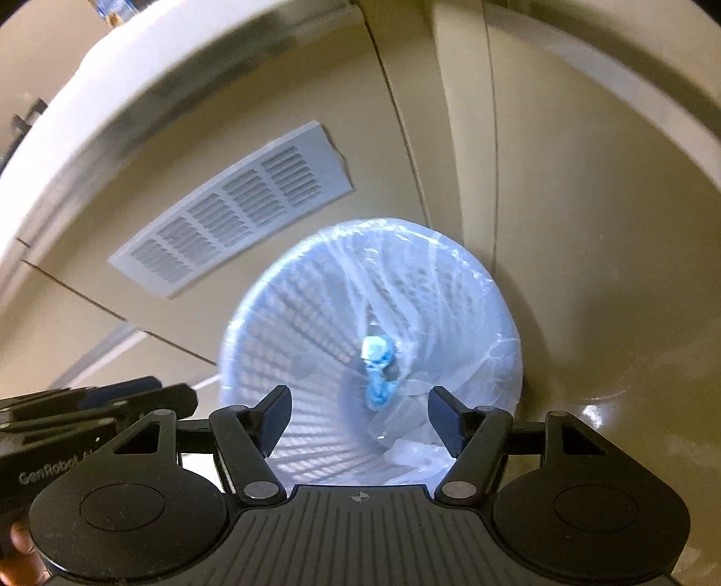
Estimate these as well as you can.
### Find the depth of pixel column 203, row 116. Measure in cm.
18.9

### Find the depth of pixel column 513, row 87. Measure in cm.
14.1

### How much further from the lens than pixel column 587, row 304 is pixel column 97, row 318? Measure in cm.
12.4

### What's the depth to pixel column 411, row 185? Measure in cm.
30.8

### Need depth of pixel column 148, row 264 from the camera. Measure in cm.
27.7

